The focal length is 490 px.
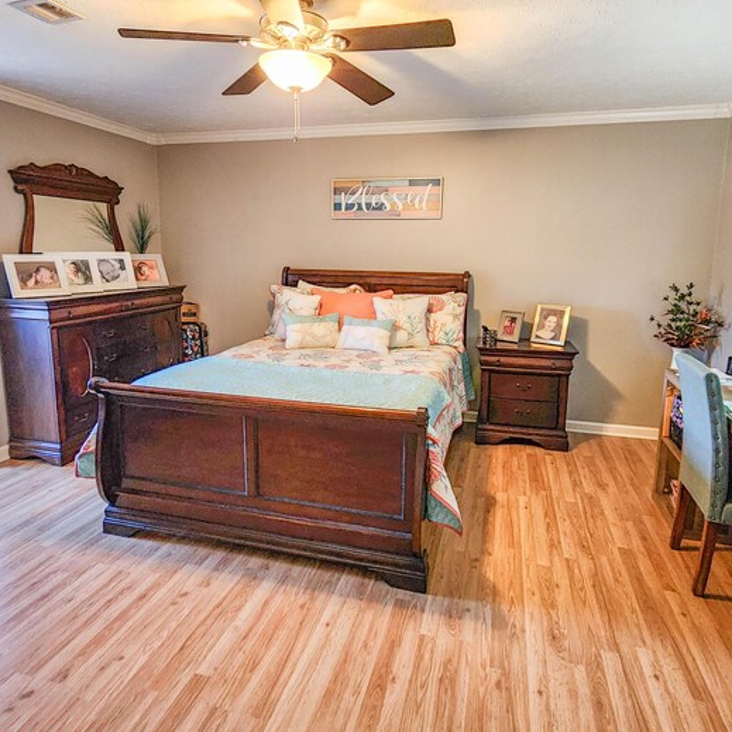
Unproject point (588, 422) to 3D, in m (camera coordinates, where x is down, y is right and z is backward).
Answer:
(0.47, 1.90, -4.17)

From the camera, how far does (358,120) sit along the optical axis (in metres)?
4.00

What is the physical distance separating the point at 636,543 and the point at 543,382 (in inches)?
54.4

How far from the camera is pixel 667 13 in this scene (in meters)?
2.05

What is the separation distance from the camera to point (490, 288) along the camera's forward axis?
164 inches

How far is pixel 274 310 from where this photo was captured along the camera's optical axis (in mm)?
4349

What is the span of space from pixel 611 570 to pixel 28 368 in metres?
3.80

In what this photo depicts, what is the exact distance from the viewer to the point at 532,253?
13.2 feet

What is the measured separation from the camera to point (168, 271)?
16.4 feet

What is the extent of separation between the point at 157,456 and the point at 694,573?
2.67 m

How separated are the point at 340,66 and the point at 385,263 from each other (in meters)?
2.25

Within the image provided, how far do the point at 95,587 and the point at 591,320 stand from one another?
3761mm

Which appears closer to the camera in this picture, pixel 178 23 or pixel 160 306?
pixel 178 23

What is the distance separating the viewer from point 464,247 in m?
4.15

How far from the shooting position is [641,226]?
147 inches

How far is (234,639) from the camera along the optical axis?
2.01 meters

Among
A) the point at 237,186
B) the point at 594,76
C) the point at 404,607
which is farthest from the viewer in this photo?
the point at 237,186

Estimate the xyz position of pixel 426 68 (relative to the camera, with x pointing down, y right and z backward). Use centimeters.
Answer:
(-176, 36, -277)

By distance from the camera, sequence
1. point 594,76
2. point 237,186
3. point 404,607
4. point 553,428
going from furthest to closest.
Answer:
1. point 237,186
2. point 553,428
3. point 594,76
4. point 404,607

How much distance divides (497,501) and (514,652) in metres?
1.17

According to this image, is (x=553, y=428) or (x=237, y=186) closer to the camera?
(x=553, y=428)

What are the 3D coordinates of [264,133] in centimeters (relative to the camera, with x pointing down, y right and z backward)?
(-215, -93, -440)

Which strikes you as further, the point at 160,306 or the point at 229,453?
the point at 160,306
